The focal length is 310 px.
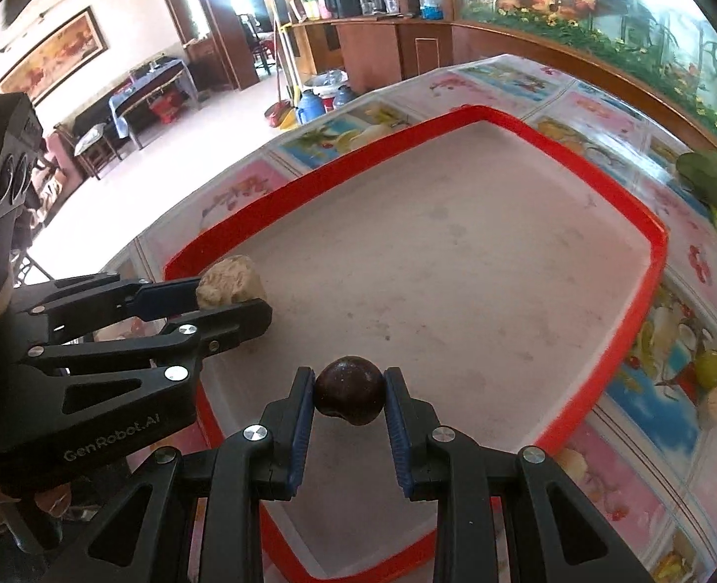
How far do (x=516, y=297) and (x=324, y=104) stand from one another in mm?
1671

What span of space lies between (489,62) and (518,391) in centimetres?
51.3

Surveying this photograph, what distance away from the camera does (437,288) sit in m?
0.160

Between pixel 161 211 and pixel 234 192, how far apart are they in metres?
1.902

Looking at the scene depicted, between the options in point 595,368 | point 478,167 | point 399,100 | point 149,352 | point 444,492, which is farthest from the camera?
point 399,100

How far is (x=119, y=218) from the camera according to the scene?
1.751m

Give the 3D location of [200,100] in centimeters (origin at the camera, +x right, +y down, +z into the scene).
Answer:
(-193.2, -239.9, 287.5)

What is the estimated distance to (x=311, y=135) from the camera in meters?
0.261

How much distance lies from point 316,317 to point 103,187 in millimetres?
3475

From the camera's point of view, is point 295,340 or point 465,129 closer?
point 295,340

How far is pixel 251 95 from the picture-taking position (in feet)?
8.331

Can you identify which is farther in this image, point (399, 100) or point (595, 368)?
point (399, 100)

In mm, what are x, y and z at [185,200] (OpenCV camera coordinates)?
(-157, -84, 237)

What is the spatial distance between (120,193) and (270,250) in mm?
2860

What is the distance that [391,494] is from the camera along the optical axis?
0.108 meters

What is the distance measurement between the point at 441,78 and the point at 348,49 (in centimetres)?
133.3

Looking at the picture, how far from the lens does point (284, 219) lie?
0.647 feet

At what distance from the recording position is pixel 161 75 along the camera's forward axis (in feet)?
6.702

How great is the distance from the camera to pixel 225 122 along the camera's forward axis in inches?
88.75

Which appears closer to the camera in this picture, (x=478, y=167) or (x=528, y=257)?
(x=528, y=257)

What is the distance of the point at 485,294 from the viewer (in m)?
0.154

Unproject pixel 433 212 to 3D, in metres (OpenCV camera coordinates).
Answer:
(0.049, -0.051, 0.190)

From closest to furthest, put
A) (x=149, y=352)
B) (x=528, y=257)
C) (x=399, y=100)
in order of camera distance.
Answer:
(x=149, y=352)
(x=528, y=257)
(x=399, y=100)
